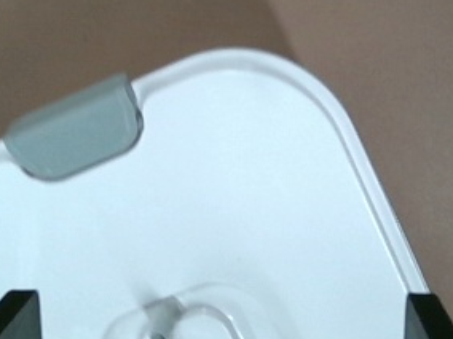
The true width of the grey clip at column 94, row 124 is three centimetres.
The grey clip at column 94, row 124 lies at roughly twenty-eight centimetres from the camera.
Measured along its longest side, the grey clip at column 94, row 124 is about six centimetres.
